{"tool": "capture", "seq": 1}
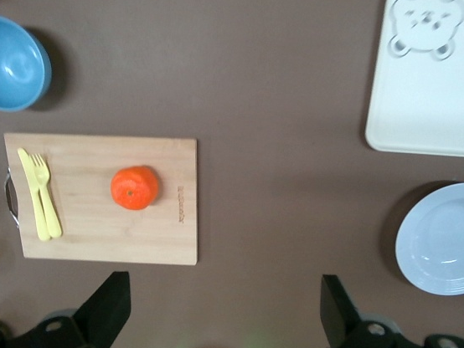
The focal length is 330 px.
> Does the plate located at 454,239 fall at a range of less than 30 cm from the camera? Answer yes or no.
No
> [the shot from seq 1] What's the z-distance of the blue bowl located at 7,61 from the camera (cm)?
53.1 cm
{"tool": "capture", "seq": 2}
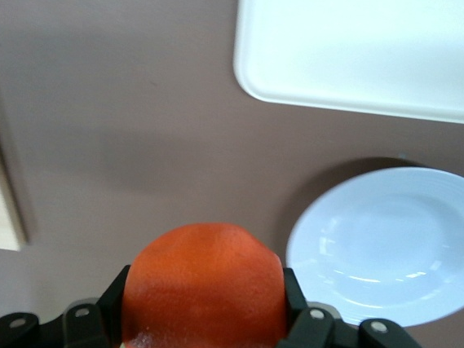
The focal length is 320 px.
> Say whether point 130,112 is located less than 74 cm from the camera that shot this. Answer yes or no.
Yes
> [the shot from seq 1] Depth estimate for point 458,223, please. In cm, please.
57.2 cm
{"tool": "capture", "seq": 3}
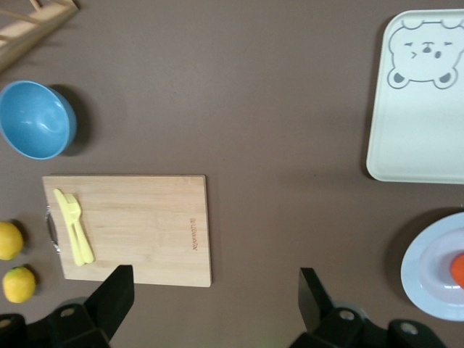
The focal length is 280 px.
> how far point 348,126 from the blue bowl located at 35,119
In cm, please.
56.9 cm
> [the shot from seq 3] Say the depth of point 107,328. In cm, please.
12.0 cm
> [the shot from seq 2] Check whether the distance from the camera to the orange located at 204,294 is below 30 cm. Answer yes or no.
Yes
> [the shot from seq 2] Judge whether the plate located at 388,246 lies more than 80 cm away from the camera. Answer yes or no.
No
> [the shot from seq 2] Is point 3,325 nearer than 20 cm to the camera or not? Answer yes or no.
Yes
